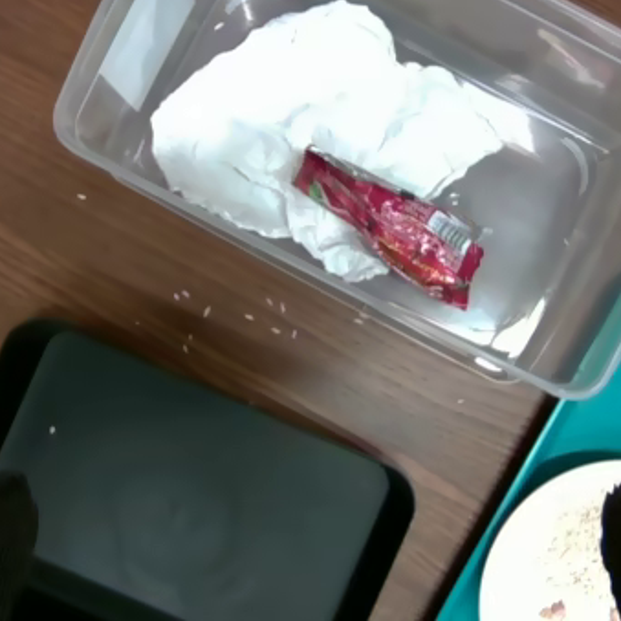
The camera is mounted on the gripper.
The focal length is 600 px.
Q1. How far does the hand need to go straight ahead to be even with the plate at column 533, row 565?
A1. 0.203 meters

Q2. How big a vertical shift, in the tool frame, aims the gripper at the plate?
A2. 0.262 meters down

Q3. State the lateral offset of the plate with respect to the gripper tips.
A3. 0.139 meters right

